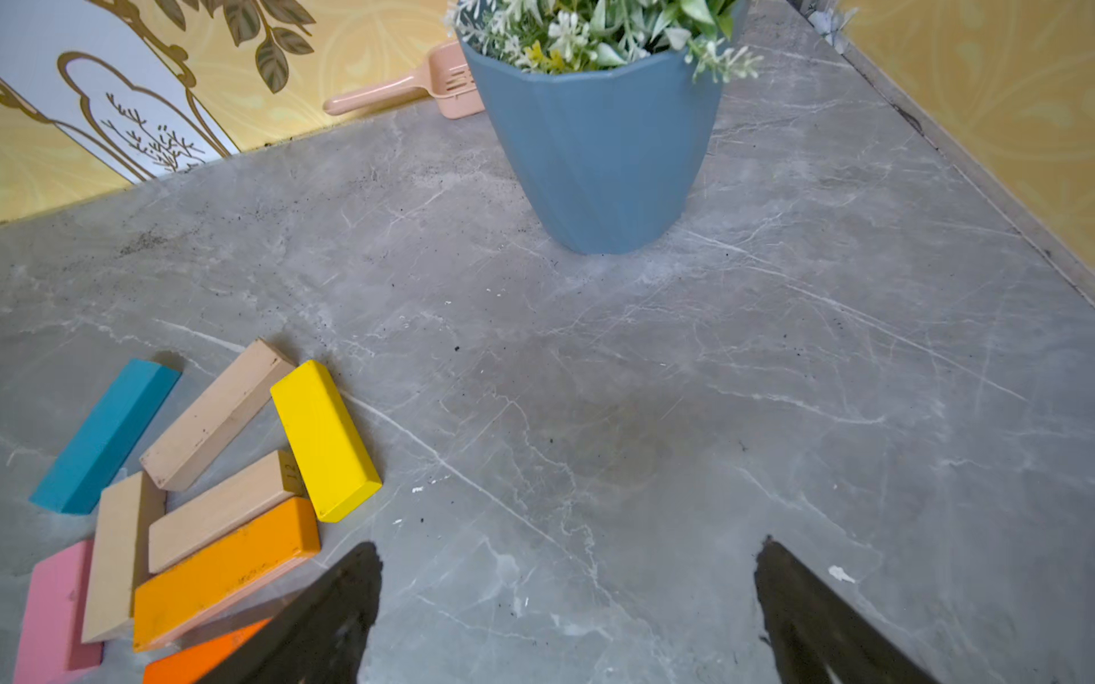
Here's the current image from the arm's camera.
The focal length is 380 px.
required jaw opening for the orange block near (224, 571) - 1.3 inches
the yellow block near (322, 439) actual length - 3.6 inches
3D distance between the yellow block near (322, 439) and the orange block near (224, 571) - 2.9 inches
